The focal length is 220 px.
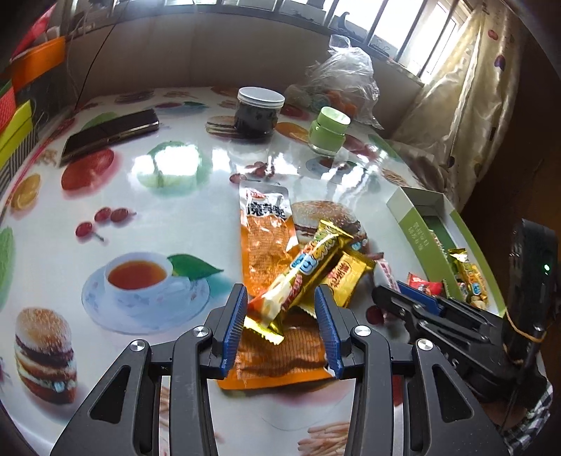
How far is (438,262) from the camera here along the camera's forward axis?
201mm

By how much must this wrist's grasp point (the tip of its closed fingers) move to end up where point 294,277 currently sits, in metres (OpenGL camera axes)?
(0.011, 0.006, -0.015)

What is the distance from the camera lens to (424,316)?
0.116 metres

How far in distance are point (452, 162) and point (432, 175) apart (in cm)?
9.1

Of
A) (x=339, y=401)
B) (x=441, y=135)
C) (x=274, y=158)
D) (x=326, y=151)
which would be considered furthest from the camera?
(x=441, y=135)

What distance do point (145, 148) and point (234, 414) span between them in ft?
0.961

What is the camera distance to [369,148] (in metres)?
0.388

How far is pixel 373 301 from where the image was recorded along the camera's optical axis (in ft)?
0.597

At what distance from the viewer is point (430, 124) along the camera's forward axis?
56.1cm

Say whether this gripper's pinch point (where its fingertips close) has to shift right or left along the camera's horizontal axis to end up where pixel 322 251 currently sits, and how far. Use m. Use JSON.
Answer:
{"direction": "right", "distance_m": 0.034}

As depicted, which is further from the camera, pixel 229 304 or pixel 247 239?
pixel 247 239

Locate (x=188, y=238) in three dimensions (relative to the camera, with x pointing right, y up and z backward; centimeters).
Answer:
(-7.6, -0.3, -17.1)

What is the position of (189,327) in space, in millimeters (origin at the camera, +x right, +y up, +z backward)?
(-62, -64, -131)

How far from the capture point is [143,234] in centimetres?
16.0

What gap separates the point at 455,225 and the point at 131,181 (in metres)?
0.480

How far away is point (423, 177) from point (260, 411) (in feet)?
2.449

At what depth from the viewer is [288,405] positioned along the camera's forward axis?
0.116 metres

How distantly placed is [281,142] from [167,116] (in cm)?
19.4

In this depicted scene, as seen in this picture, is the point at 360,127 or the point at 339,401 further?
the point at 360,127

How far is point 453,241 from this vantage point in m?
0.282

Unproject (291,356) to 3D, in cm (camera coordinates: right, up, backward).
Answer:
(0.8, -8.3, -13.1)

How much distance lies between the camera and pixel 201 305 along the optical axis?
0.467 ft

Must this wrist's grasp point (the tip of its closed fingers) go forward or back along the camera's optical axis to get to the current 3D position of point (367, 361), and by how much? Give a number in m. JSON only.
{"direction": "back", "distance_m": 0.072}

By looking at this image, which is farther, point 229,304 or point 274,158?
point 274,158

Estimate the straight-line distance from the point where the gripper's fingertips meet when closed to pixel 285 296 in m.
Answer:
0.009

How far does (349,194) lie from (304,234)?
4.11 inches

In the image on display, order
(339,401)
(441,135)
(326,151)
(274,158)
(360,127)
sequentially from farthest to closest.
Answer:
1. (441,135)
2. (360,127)
3. (326,151)
4. (274,158)
5. (339,401)
